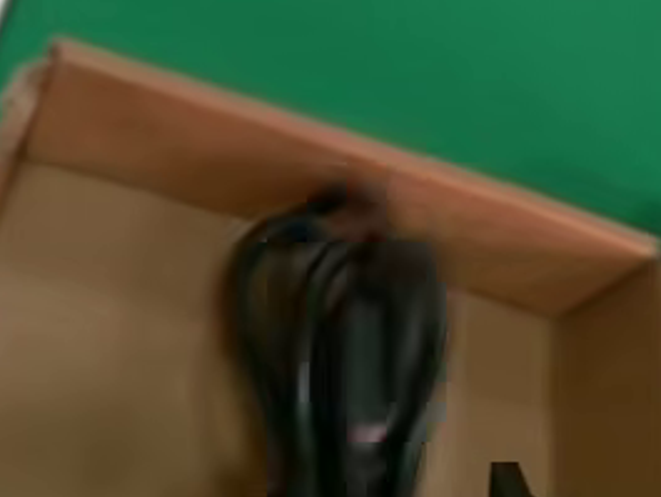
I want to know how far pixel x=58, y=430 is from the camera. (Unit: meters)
0.241 meters
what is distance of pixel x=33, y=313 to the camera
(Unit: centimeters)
24.7 centimeters
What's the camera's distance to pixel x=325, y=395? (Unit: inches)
9.6 inches
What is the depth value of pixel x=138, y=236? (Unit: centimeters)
26.7 centimeters
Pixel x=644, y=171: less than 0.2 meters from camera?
No
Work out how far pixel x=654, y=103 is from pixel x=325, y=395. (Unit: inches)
7.9 inches
